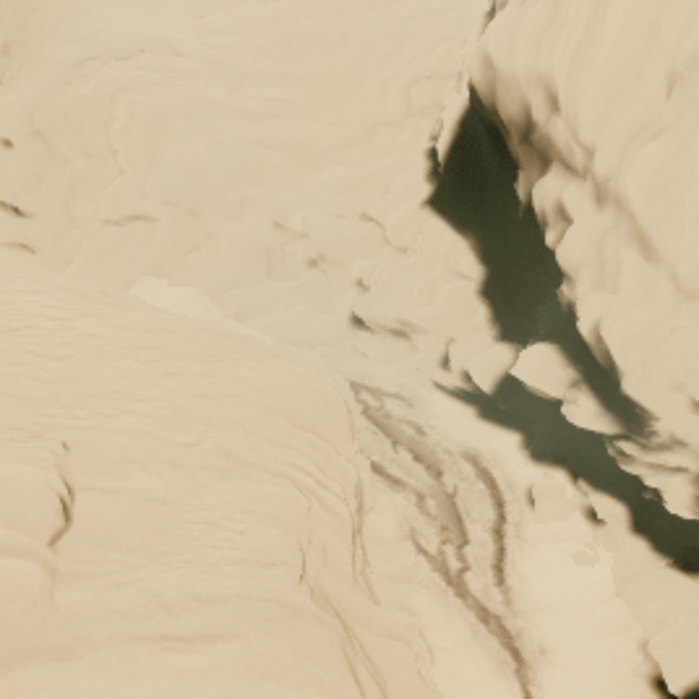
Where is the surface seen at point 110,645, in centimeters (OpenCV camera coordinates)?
(-319, 415, 1217)

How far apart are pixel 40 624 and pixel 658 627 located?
1907 centimetres

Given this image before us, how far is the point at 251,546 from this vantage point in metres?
14.3

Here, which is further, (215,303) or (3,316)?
(215,303)

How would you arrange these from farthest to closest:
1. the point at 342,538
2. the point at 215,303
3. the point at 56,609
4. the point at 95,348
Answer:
the point at 215,303, the point at 95,348, the point at 342,538, the point at 56,609

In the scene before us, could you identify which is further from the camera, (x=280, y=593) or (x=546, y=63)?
(x=546, y=63)

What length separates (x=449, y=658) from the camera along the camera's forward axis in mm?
23915

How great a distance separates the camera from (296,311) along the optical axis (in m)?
35.6

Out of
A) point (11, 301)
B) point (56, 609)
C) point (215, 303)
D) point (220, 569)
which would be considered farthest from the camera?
point (215, 303)

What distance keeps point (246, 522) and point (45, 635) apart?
3663 mm

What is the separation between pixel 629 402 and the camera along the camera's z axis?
2291 centimetres

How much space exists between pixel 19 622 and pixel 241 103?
95.7ft

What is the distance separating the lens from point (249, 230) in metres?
36.5

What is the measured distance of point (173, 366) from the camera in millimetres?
18931

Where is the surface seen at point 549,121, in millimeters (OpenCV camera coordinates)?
(5776, -6436, 23555)

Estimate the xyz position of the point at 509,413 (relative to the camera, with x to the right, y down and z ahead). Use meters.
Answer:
(6.03, 2.41, 30.20)

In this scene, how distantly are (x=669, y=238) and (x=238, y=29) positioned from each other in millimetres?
24894

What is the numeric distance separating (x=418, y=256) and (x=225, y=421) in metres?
17.2

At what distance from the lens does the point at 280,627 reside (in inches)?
522

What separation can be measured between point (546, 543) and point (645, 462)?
192 inches

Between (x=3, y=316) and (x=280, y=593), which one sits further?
(x=3, y=316)

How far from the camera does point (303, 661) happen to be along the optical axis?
1308 cm

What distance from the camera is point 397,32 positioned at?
125 feet
